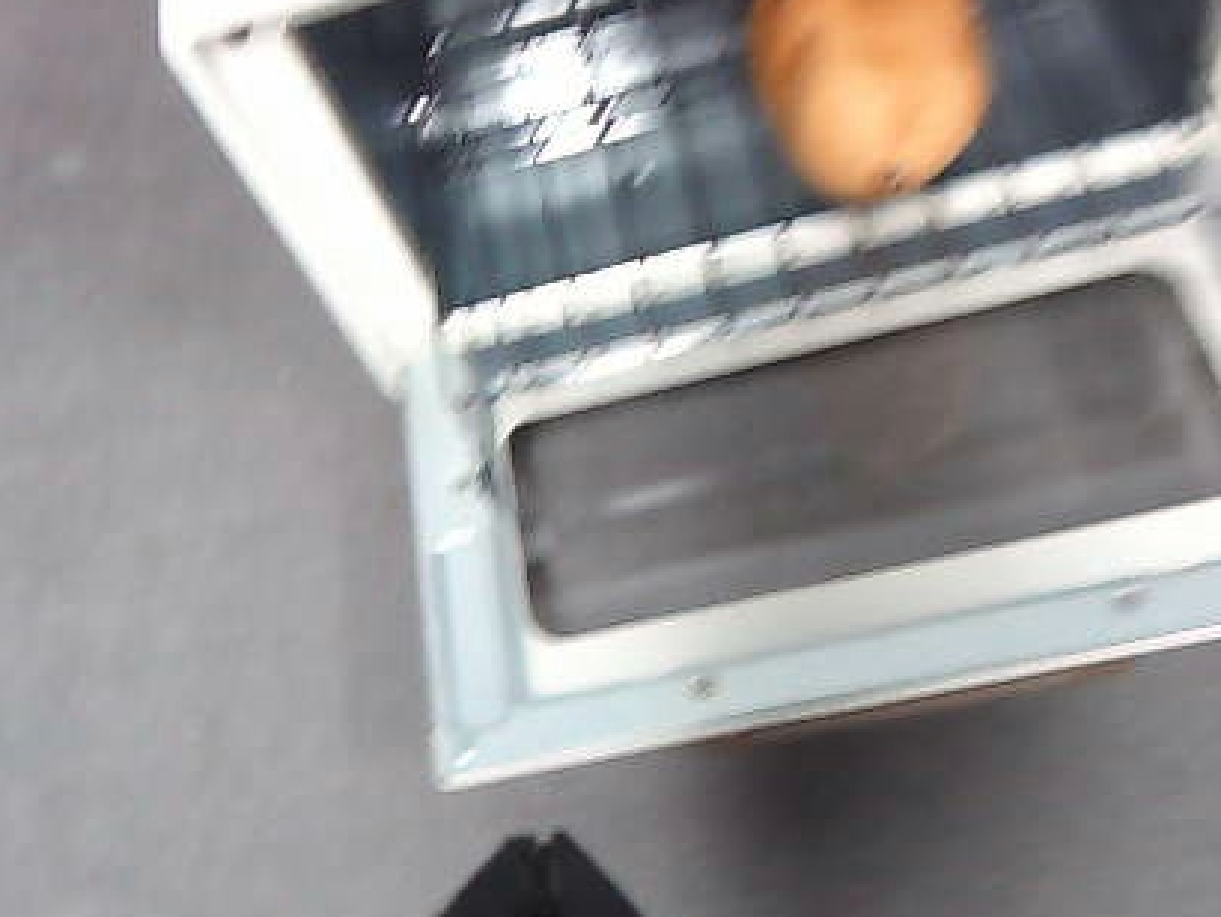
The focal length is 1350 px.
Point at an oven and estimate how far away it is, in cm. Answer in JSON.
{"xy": [769, 454], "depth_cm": 48.1}
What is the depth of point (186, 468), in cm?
54.3
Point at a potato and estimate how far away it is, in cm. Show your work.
Location: (868, 61)
Edge pixels: (758, 89), (979, 26)
Size in the image = sqrt((979 - 758)^2 + (89 - 26)^2) = 230 px
Actual size ≈ 6.4 cm
Distance = focal length * actual size / size in the image = 1350 * 6.4 / 230 = 37.6 cm
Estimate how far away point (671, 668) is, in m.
0.405
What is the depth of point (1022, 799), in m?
0.410
